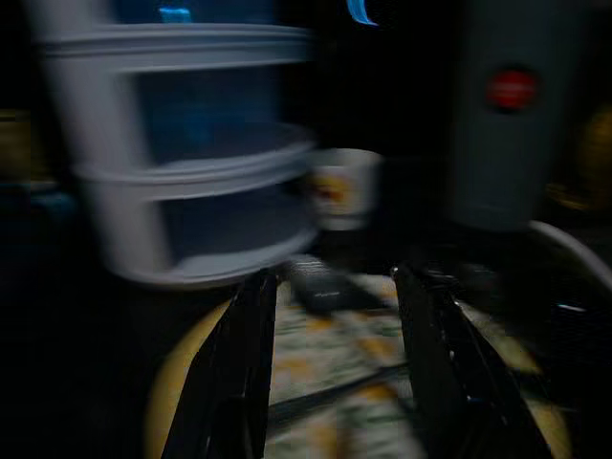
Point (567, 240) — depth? 431mm
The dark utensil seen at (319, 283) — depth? 298mm
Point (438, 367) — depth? 77mm
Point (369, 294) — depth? 291mm
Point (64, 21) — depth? 264mm
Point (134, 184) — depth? 302mm
